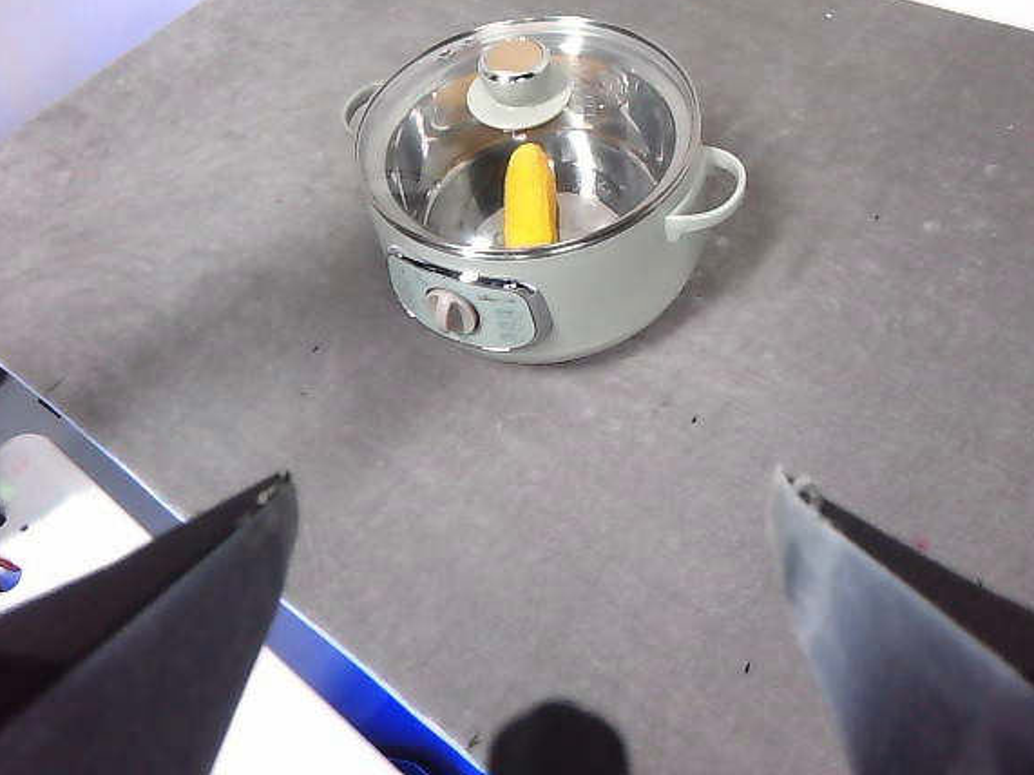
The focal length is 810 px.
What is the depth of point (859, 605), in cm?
10.6
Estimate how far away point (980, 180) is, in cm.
66.0
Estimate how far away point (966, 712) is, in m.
0.086
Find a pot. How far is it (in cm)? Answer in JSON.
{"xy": [446, 267], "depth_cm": 51.4}
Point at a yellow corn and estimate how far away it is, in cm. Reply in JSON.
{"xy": [529, 185], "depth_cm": 60.5}
